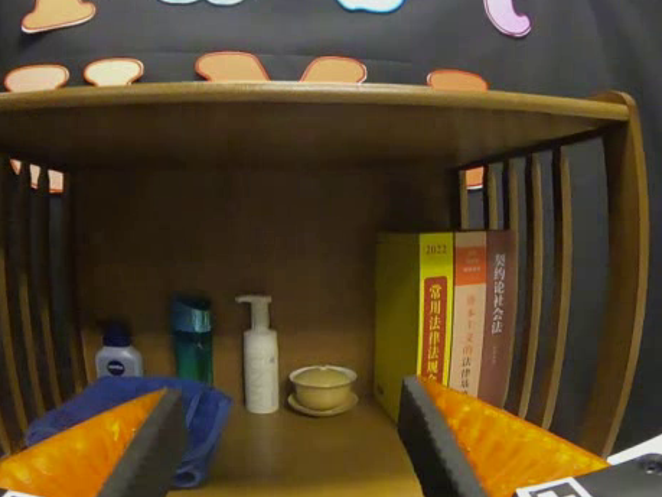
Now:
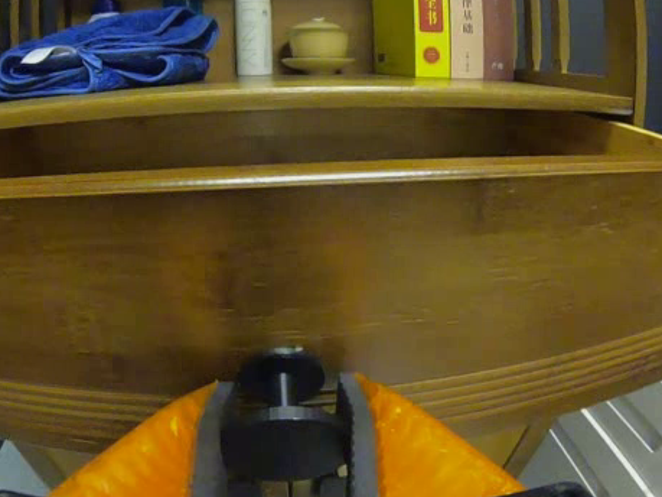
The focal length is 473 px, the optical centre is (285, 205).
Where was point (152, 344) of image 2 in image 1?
out of view
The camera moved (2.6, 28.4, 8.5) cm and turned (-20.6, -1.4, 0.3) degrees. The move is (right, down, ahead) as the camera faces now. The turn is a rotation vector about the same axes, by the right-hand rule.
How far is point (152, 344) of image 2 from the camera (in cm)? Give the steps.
In image 1: out of view, so can't triangulate
Estimated depth: about 14.5 cm
